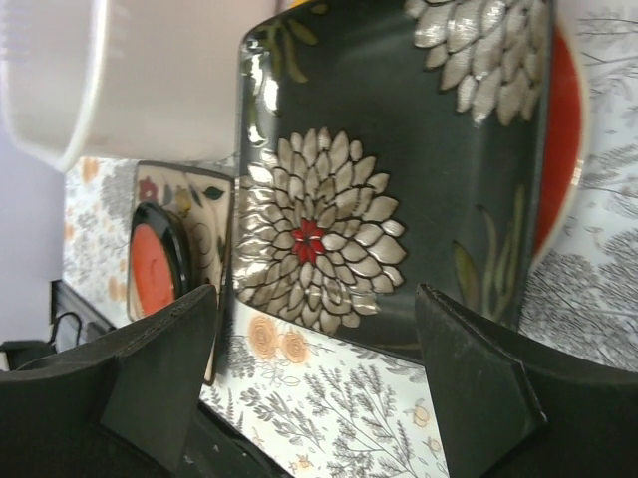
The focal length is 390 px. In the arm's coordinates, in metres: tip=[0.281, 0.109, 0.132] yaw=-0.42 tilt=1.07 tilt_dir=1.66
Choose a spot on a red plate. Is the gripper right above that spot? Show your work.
Red plate: at (568, 99)
Going straight down, the gripper lands at: (412, 280)
Offset right in the image ~ 0.068 m
Offset up in the image ~ 0.083 m
Image right, in the arm's axes = (cos(yaw), sin(yaw)) = (cos(-0.42), sin(-0.42)) = (0.913, -0.408)
Image up, in the arm's axes = (-sin(yaw), cos(yaw)) = (0.408, 0.913)
Move = offset right * image right + offset up * image up = 0.068 * (0.913, -0.408) + 0.083 * (0.408, 0.913) = (0.096, 0.048) m
Target = tip + move = (0.281, 0.109) + (0.096, 0.048) = (0.377, 0.157) m
Length of the move = sqrt(0.096**2 + 0.048**2) = 0.107 m
Lined up (within 0.02 m)? 0.107 >= 0.02, so no
